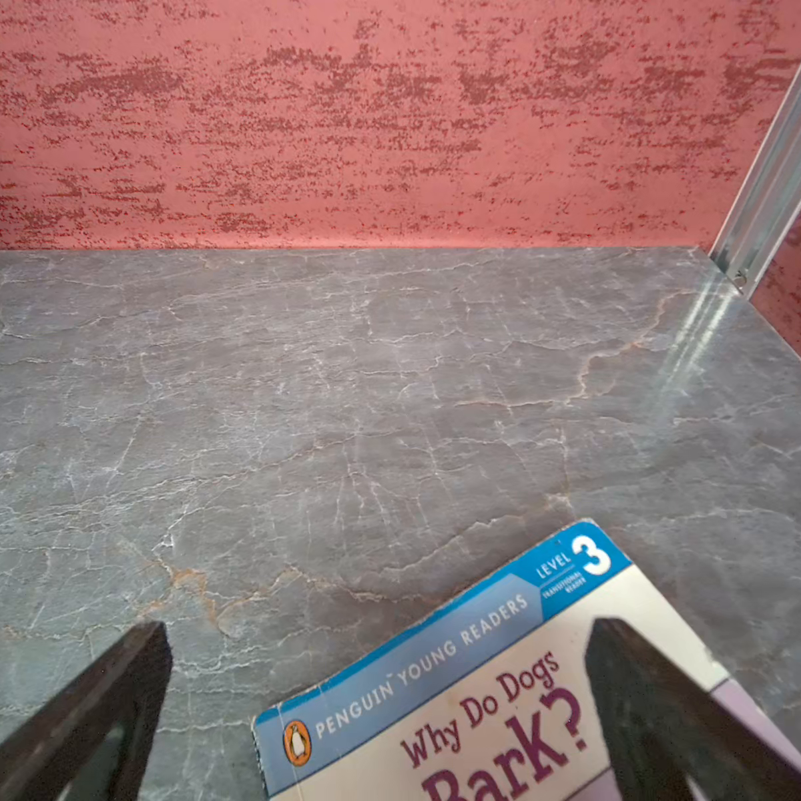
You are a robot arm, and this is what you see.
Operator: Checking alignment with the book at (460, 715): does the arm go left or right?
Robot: Right.
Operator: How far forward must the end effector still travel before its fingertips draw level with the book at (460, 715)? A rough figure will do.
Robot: 3 cm.
